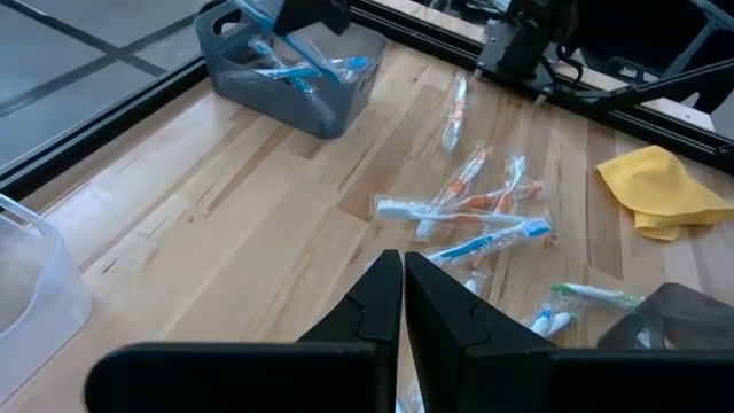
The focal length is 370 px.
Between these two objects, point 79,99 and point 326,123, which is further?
point 79,99

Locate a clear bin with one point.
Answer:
(33, 281)

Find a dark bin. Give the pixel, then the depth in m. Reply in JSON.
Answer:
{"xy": [677, 316], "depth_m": 0.269}

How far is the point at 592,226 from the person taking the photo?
1.415ft

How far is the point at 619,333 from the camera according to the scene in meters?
0.319

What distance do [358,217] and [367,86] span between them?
0.175 metres

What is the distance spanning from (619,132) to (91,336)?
70.2 centimetres

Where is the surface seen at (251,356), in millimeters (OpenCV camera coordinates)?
(-11, 14, 35)

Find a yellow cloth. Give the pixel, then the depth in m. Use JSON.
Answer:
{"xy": [658, 188], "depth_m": 0.456}

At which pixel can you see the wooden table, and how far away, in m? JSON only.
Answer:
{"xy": [229, 230], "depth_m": 0.338}

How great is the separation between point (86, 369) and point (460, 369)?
11.48 inches

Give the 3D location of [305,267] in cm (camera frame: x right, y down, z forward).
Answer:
(-5.6, 5.1, 32.9)

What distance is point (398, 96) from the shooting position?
52.3cm

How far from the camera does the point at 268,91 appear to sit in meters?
0.419

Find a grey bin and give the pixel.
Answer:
[287, 85]

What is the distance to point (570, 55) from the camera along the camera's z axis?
2.051 feet

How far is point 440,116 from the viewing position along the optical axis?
1.681 ft

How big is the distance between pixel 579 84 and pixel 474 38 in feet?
0.662

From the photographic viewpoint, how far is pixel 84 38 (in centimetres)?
186.7

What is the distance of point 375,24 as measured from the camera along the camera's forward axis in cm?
62.8

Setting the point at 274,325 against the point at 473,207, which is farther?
the point at 473,207
